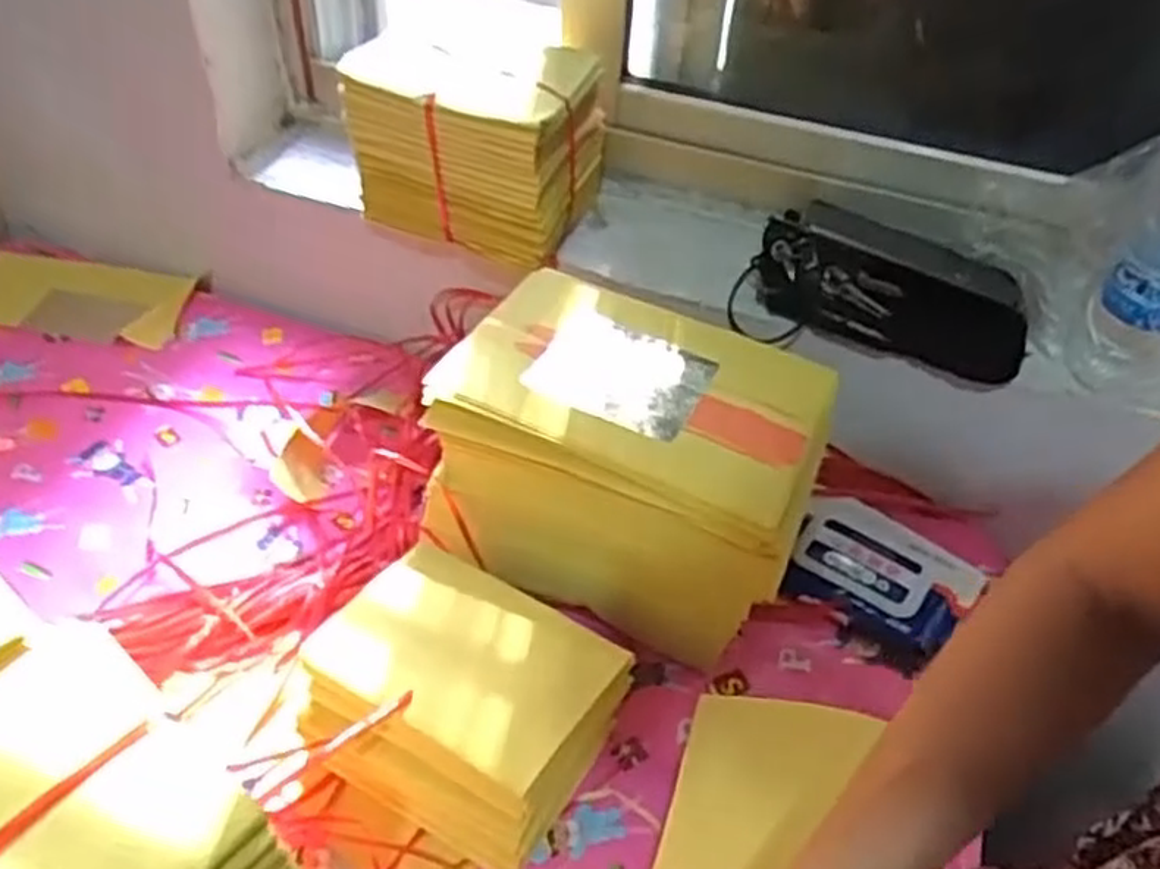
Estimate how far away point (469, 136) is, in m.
0.697
